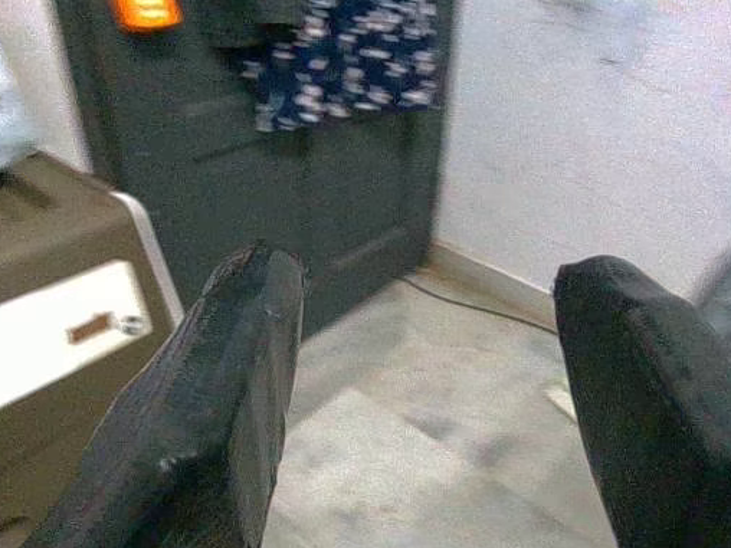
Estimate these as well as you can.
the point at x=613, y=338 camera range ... 7.7cm
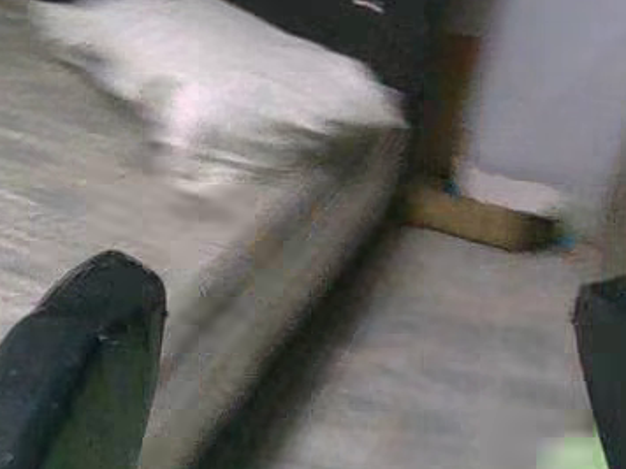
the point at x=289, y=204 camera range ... 94.3cm
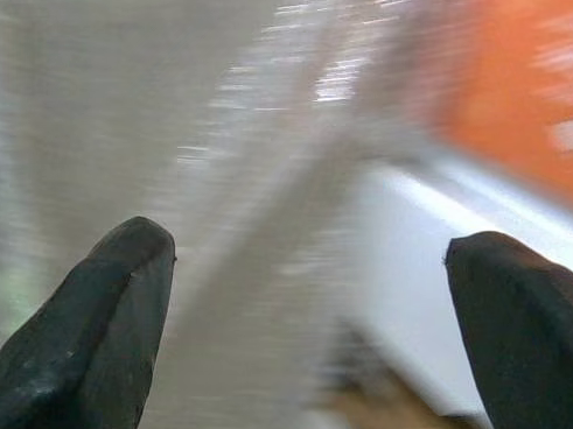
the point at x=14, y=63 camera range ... 19.2cm
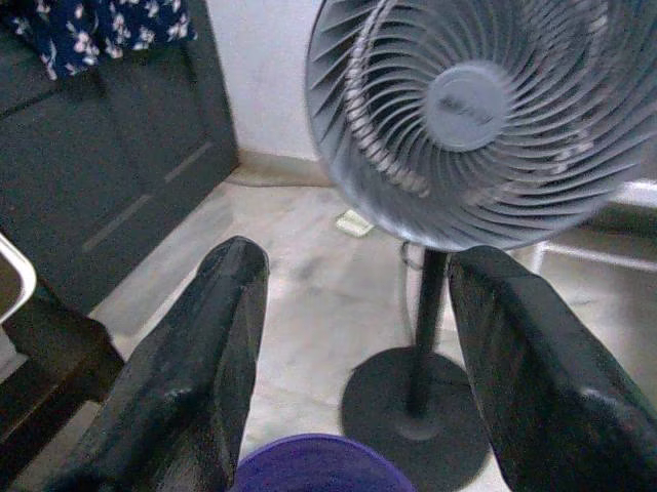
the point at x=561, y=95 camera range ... 26.9cm
